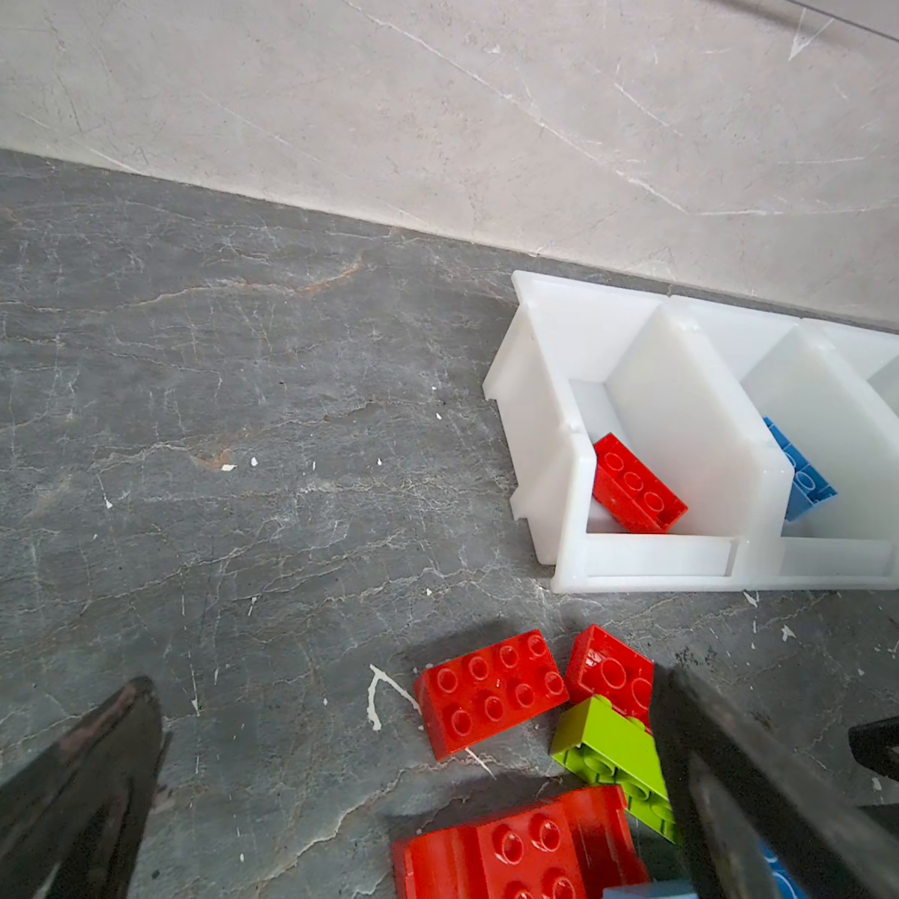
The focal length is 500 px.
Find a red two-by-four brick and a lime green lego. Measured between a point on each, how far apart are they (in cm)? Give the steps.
Red two-by-four brick: at (496, 688), depth ≈ 22.4 cm
Lime green lego: at (601, 747), depth ≈ 20.7 cm
Offset in the image plane ≈ 4.3 cm
Depth offset = 22.4 − 20.7 = 1.7 cm
Straight-line distance = √(offset in the image plane² + depth offset²) = √(4.3² + 1.7²) = 4.6 cm
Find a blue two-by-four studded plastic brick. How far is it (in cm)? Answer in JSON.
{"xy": [810, 491], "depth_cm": 32.5}
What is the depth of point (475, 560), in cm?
28.2
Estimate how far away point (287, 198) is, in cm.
48.0
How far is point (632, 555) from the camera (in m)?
0.26
